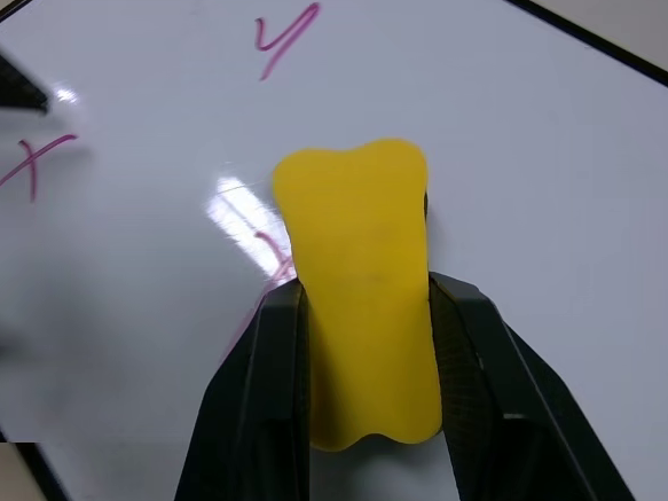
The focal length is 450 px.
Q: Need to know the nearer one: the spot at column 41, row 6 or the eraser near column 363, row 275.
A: The eraser near column 363, row 275 is closer to the camera.
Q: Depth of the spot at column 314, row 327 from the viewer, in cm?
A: Roughly 9.3 cm from the viewpoint.
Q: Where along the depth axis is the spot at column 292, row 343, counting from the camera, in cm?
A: Looks like 7.1 cm.
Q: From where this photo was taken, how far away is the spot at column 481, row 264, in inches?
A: About 4.5 in from the camera.
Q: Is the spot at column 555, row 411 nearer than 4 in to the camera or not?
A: Yes
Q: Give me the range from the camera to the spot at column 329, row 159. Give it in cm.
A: Around 10.5 cm.
